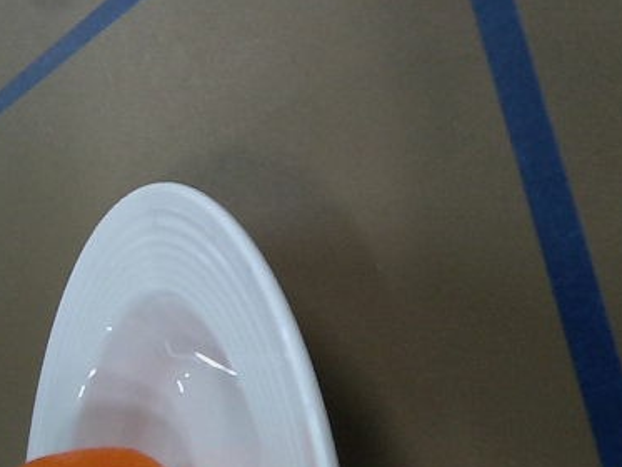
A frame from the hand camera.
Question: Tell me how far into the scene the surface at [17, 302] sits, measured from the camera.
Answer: About 330 mm.

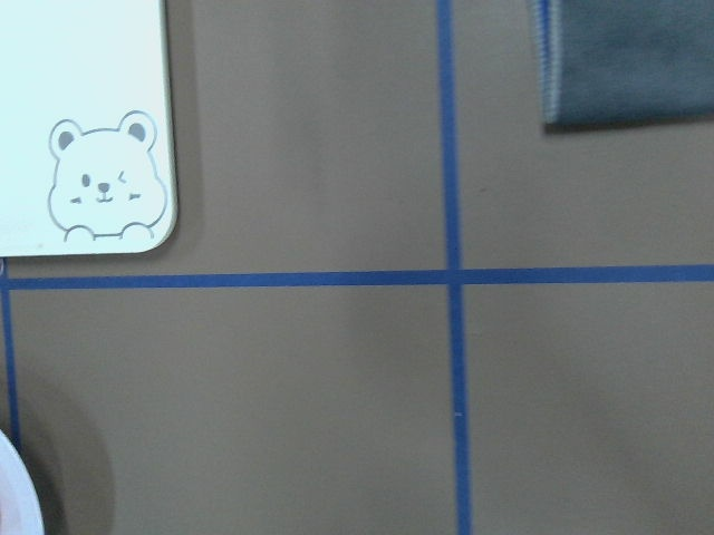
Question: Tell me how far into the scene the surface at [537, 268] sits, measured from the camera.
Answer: About 328 mm.

